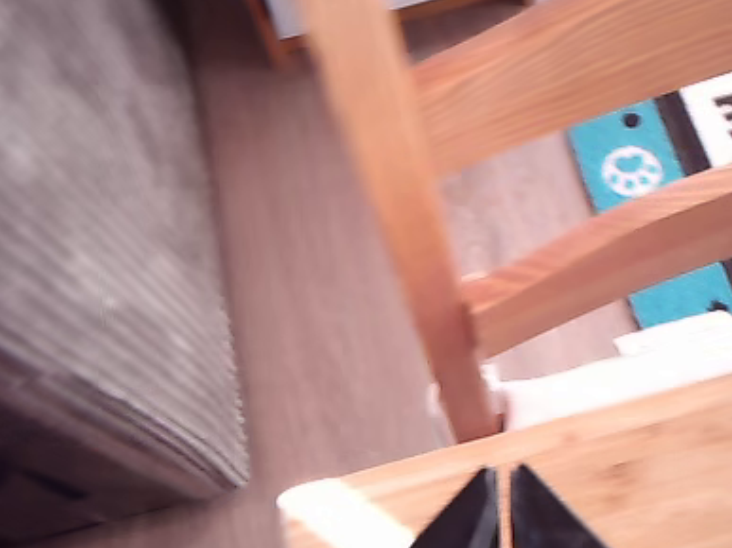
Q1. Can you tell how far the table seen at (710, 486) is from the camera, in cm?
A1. 36.4

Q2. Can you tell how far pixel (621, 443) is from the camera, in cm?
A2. 37.9

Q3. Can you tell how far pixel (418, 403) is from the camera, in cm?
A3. 113.6

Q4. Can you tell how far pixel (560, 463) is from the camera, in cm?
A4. 38.1

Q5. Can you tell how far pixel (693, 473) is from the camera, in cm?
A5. 36.8

